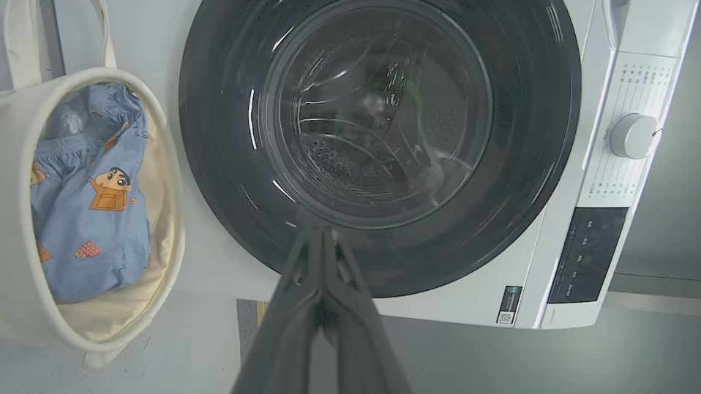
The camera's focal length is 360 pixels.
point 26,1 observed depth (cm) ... 30.8
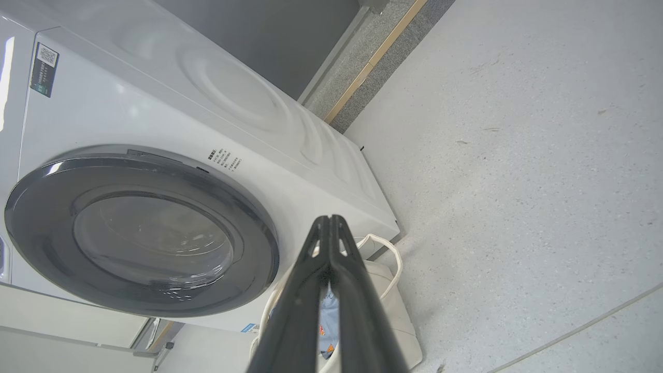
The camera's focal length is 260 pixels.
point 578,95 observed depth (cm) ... 49.2
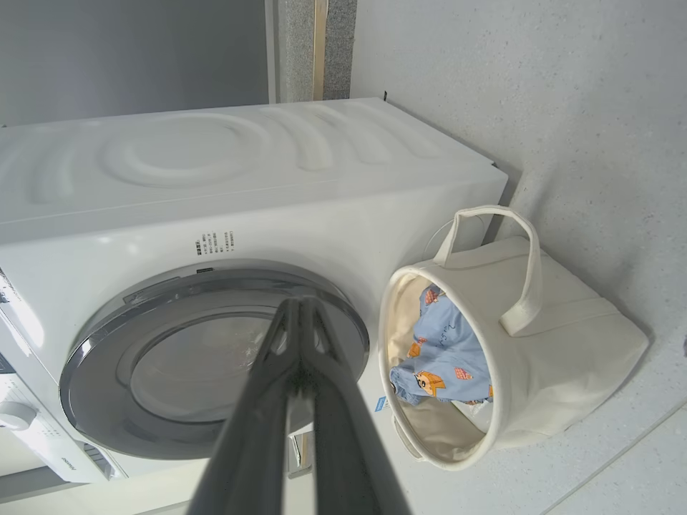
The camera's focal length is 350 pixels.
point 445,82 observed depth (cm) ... 75.0
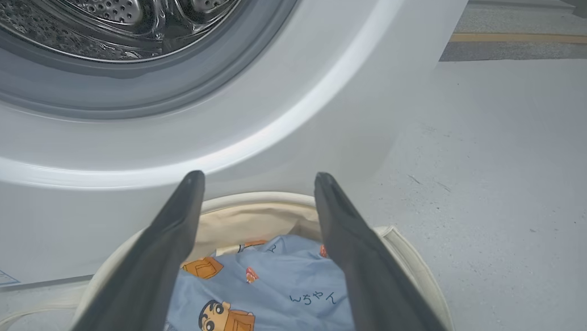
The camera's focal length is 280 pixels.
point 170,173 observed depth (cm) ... 31.1
